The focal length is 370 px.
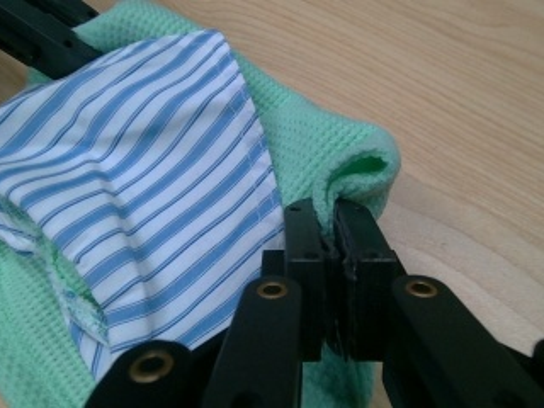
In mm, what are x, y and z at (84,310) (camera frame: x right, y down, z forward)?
(-49, 28, 100)

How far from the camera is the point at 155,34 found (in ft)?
0.44

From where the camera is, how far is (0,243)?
0.13 meters

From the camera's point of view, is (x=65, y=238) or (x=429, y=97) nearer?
(x=65, y=238)

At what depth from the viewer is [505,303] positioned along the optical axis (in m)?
0.12

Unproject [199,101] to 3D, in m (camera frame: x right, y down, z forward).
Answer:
(-0.024, -0.034, 0.124)

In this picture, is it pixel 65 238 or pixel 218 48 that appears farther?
pixel 218 48

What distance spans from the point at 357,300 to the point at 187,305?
0.165 ft

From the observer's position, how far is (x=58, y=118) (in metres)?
0.11

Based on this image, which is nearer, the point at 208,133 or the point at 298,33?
the point at 208,133

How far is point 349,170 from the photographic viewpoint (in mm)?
103

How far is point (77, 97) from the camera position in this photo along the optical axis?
11.4 cm

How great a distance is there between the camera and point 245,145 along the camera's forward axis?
0.12 metres

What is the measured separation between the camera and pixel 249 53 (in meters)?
0.18

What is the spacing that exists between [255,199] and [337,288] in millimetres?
48

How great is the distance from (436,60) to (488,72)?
2.4 centimetres

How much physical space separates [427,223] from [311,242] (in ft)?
0.23

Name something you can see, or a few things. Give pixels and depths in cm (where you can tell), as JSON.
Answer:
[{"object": "green cloth", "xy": [332, 143]}, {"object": "striped fabric", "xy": [143, 170], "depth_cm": 12.7}]
